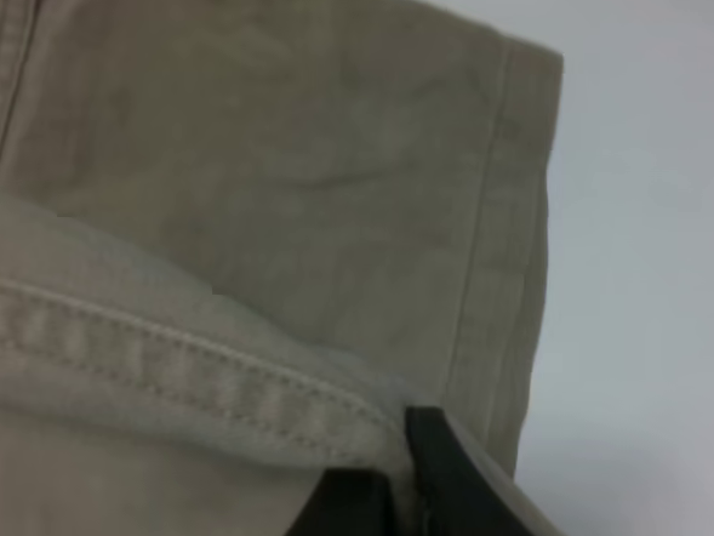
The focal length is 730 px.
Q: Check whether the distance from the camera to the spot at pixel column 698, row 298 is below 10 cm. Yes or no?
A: no
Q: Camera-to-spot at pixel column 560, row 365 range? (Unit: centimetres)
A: 27.3
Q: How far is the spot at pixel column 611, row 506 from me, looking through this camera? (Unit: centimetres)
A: 28.2
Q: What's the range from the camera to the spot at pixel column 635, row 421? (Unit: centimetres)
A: 28.4
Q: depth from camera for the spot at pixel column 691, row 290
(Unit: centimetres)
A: 29.0
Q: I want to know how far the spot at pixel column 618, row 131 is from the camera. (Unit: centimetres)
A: 27.7
